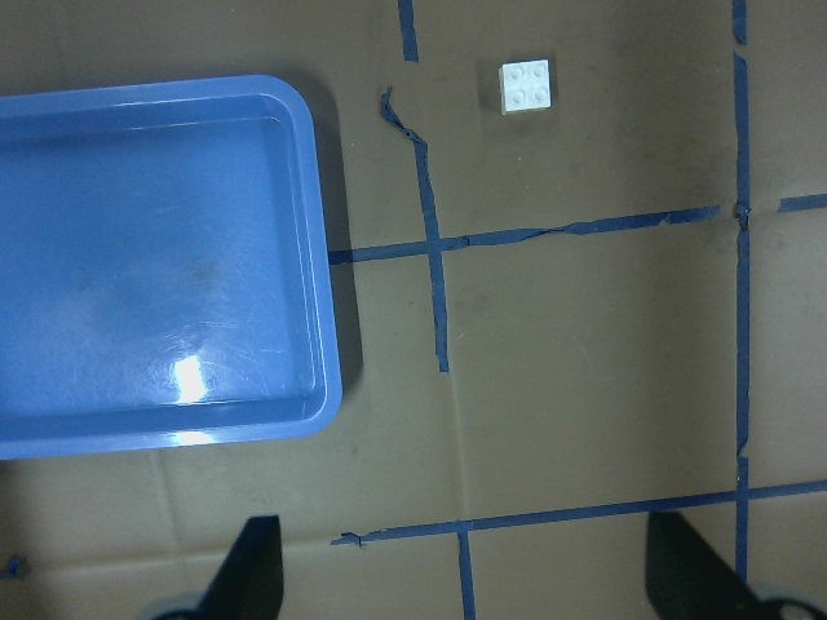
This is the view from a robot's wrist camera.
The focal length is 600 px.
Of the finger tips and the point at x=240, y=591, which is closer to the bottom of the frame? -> the point at x=240, y=591
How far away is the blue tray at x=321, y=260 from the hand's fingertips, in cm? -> 29.9 centimetres
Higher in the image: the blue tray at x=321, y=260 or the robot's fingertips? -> the blue tray at x=321, y=260
